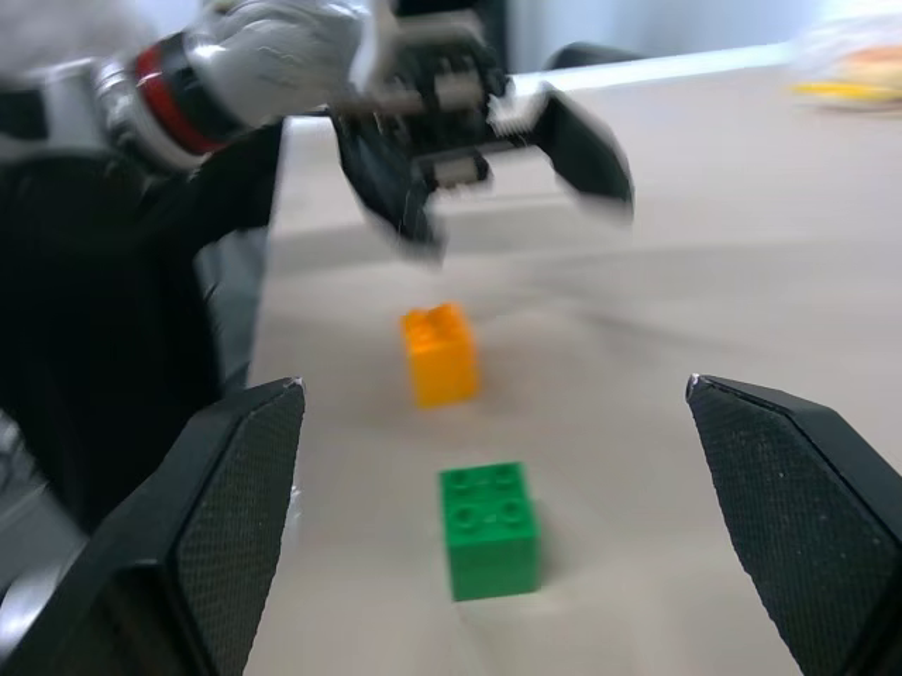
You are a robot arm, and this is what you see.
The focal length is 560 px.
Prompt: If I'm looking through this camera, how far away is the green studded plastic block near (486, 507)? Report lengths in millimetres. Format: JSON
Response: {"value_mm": 182}

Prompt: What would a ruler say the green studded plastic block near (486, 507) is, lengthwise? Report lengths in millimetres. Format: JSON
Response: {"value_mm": 43}

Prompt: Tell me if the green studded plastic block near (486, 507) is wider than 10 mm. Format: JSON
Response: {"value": true}

